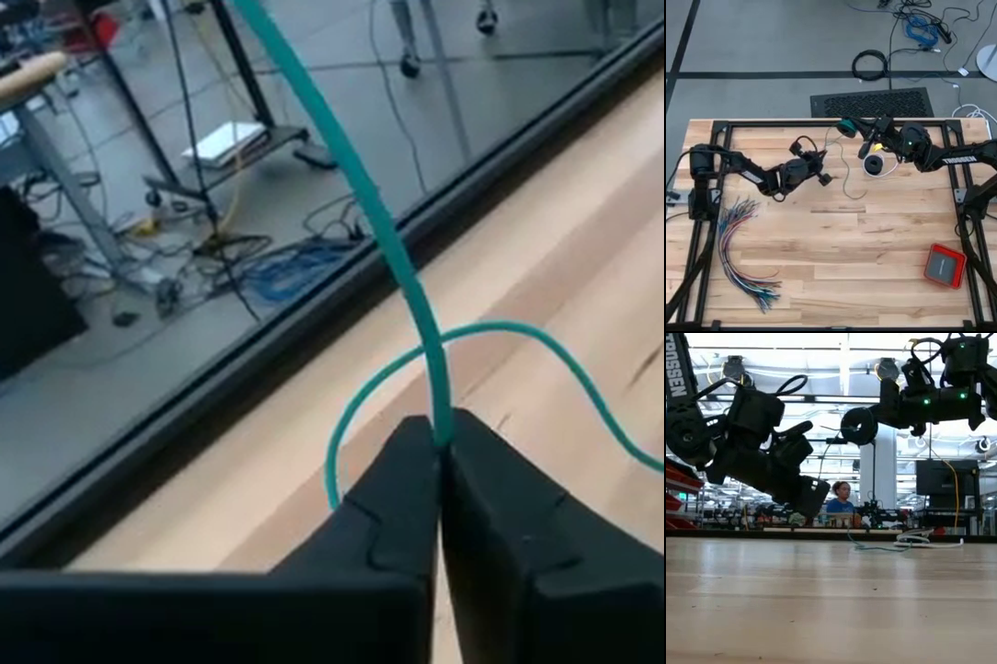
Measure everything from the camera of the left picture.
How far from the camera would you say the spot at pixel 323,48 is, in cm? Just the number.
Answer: 408.4
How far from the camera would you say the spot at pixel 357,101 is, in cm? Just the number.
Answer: 317.7
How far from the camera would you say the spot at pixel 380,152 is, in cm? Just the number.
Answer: 256.6
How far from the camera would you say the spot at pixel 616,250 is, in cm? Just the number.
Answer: 26.6
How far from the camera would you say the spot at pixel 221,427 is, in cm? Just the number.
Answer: 26.5
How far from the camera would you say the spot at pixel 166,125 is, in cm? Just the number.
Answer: 351.7
